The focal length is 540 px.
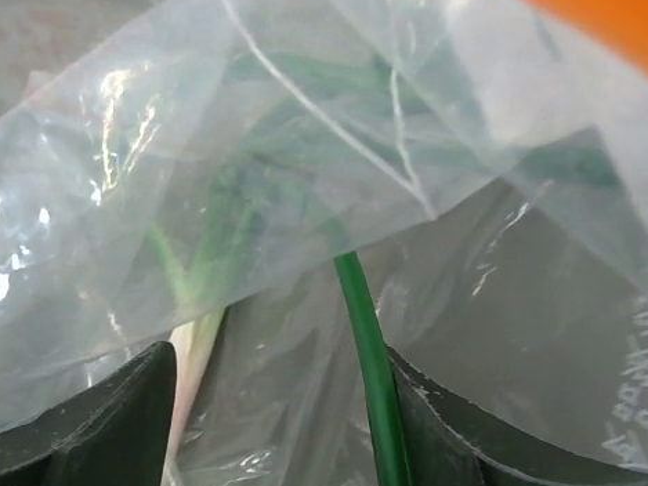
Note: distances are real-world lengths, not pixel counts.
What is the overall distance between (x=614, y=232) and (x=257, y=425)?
0.122m

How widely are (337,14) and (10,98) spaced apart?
0.163 meters

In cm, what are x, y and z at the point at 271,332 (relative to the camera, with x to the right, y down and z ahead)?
(-1.8, 3.0, 18.2)

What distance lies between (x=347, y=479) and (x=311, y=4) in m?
0.172

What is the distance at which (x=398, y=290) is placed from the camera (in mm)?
173

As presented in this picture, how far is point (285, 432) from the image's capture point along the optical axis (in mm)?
173

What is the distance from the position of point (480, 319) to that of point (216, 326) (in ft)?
0.288

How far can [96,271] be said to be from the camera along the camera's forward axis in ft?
0.691

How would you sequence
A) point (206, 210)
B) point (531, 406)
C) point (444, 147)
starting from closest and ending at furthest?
point (531, 406), point (444, 147), point (206, 210)

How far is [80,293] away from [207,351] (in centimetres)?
6.4

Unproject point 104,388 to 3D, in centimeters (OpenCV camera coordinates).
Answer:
(-4.3, 2.8, 10.1)

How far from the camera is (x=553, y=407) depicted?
0.508 feet

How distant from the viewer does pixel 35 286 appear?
214mm

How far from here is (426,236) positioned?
0.573ft

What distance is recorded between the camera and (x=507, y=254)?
0.168 m

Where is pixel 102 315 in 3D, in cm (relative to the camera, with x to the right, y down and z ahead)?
(-8.6, 2.8, 20.4)

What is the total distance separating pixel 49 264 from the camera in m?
0.216

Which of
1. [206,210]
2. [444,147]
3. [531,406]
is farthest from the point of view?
[206,210]

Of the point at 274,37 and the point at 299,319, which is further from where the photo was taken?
the point at 274,37

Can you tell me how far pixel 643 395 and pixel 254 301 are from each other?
0.385 feet

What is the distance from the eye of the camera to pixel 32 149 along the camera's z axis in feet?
0.773

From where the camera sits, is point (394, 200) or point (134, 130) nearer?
point (394, 200)

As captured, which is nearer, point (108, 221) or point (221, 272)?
point (221, 272)
